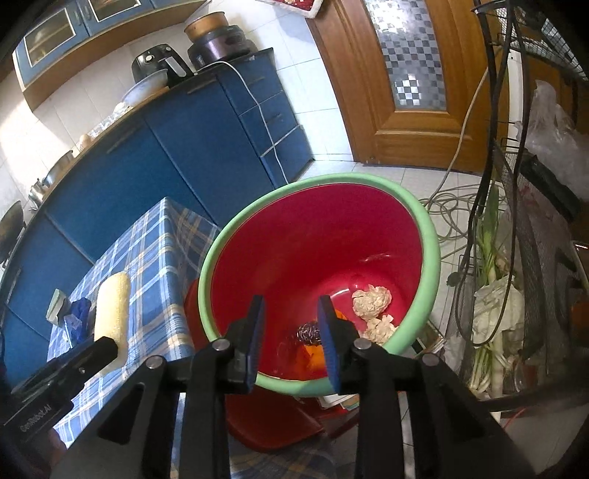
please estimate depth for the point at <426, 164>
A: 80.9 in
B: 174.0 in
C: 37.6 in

C: 37.6 in

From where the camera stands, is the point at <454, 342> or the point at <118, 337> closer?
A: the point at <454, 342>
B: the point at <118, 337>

B: the point at <118, 337>

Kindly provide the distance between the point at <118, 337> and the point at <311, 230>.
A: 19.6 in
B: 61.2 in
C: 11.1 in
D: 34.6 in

C: 11.1 in

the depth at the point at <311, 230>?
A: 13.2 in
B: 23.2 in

A: 13.2 in

